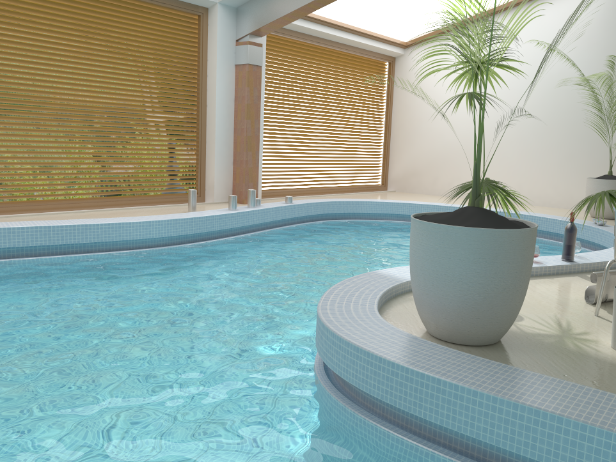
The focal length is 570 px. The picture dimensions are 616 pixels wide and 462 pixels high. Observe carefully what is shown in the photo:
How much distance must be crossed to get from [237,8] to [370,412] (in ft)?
24.9

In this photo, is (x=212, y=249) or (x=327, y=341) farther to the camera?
(x=212, y=249)

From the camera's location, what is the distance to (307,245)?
717cm

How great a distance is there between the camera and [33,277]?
502 centimetres

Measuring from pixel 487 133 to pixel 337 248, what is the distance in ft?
19.6

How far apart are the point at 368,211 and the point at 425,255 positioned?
22.5 feet

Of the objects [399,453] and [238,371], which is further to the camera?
[238,371]

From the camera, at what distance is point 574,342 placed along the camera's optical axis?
3110 millimetres

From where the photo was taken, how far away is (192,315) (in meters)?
4.12

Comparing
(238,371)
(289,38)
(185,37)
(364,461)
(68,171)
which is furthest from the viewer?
(68,171)

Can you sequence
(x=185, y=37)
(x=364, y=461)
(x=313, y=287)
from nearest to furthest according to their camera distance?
(x=364, y=461) → (x=313, y=287) → (x=185, y=37)

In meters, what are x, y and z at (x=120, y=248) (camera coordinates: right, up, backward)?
(-2.09, -0.19, -6.33)

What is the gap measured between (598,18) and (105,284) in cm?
953

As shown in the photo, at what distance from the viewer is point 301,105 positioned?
35.9ft

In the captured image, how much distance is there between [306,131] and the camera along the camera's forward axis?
1113 cm

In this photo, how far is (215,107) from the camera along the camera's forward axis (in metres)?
8.80

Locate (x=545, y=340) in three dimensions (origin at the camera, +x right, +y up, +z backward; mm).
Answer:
(1300, -603, -3110)

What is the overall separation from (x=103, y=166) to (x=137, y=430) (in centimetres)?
1579

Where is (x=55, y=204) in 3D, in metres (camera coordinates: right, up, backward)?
(-3.25, 0.34, -7.31)

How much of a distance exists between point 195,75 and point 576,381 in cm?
776

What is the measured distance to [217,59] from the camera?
867 centimetres

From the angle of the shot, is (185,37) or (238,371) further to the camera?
(185,37)

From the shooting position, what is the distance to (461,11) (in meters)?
2.86
